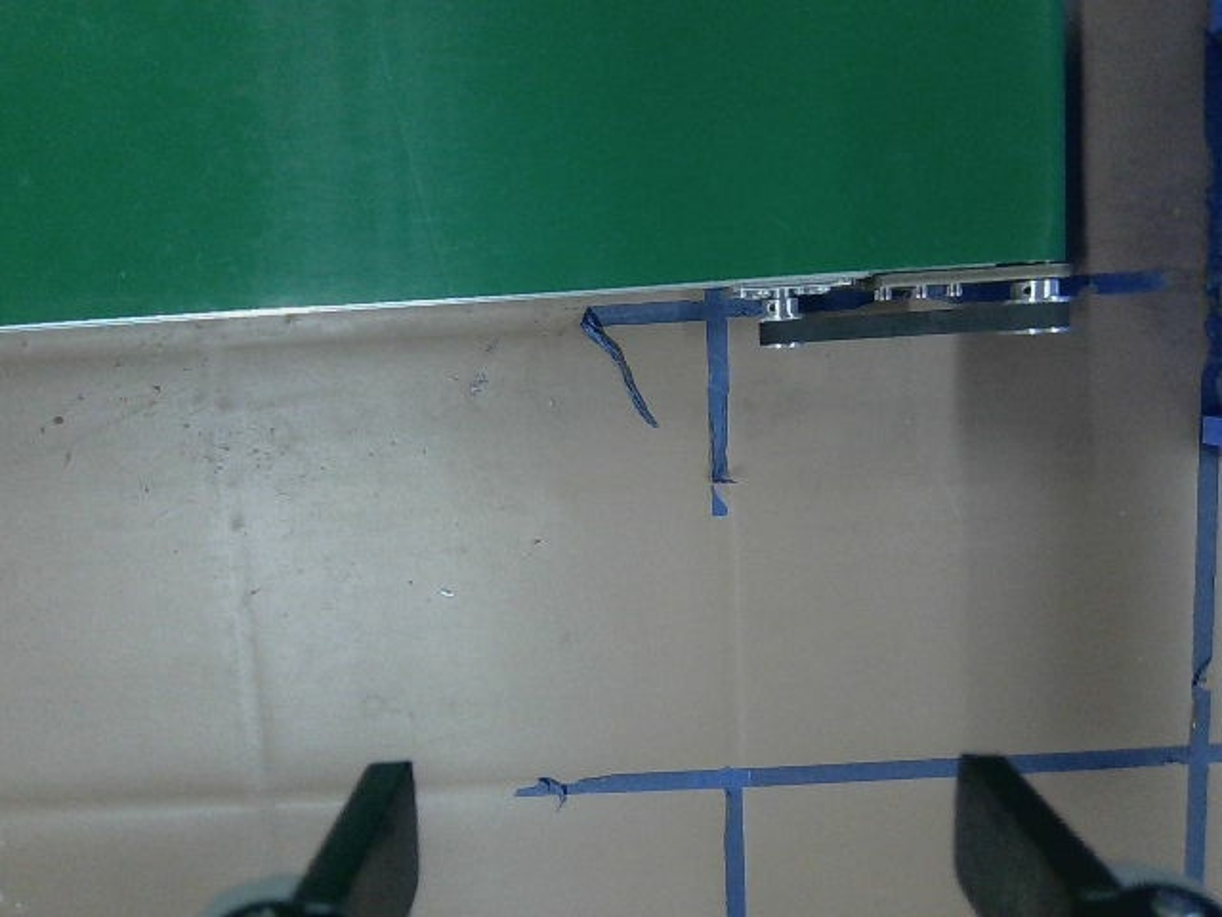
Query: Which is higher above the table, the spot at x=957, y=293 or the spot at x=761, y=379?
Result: The spot at x=957, y=293.
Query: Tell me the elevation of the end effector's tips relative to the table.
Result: About 285 mm.
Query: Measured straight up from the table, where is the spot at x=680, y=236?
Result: About 73 mm.
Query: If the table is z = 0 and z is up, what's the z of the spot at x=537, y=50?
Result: About 72 mm.
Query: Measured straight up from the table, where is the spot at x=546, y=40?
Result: About 72 mm.
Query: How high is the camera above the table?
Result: About 437 mm.
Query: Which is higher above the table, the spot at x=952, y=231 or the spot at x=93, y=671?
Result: The spot at x=952, y=231.
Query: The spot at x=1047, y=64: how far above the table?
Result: About 71 mm.
